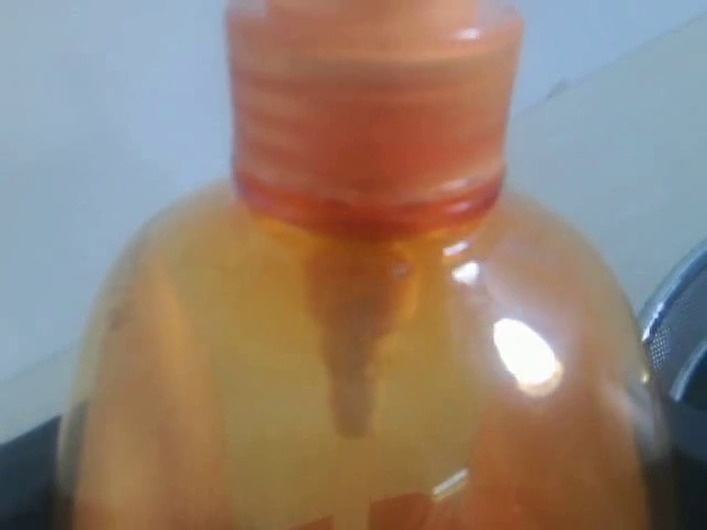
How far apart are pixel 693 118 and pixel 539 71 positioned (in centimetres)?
12.4

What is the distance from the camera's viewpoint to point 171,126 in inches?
15.26

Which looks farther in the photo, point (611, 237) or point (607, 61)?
point (607, 61)

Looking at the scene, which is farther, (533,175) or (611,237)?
(533,175)

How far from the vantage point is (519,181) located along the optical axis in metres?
0.420

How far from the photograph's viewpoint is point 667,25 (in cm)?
46.0

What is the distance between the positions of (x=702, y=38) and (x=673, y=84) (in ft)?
0.240

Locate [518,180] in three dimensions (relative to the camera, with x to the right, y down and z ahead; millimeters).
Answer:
(129, -46, 422)

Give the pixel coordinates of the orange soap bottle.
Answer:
(355,364)

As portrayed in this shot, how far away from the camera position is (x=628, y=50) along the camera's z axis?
46.5cm

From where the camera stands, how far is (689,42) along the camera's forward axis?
0.464 meters

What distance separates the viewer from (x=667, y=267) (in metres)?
0.298

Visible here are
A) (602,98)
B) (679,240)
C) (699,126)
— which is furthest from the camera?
(602,98)

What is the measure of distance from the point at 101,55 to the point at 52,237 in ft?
0.450

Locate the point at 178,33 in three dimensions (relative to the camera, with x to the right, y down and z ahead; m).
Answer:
(-0.116, -0.138, 0.366)

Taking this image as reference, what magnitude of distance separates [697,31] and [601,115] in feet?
0.418

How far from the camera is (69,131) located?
1.223 feet

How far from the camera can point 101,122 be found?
37.5 centimetres
